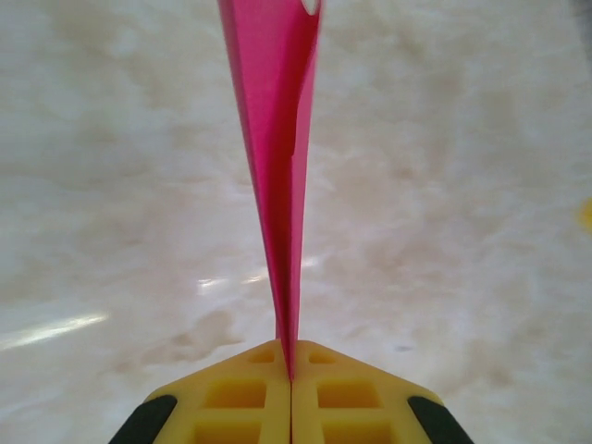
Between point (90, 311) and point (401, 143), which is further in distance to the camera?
point (401, 143)

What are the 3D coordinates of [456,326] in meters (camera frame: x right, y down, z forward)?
(0.150, 0.091, 0.325)

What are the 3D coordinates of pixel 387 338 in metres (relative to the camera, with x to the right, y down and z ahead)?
(0.078, 0.091, 0.293)

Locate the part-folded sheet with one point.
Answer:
[278,166]

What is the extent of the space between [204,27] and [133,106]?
8.3cm

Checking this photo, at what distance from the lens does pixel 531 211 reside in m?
0.393

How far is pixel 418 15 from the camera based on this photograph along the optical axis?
1.190ft

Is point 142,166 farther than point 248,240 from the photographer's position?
No

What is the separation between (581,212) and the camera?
43.1 centimetres

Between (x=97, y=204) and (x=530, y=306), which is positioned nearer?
(x=97, y=204)

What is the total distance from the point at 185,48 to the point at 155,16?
1.11 inches

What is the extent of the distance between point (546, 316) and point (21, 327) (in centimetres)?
45.5

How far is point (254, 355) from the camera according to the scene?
0.265ft

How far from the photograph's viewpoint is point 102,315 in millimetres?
215

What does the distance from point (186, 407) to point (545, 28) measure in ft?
1.932

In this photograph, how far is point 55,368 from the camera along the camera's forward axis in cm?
20.3

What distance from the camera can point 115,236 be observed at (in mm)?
224

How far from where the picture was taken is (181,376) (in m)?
0.229
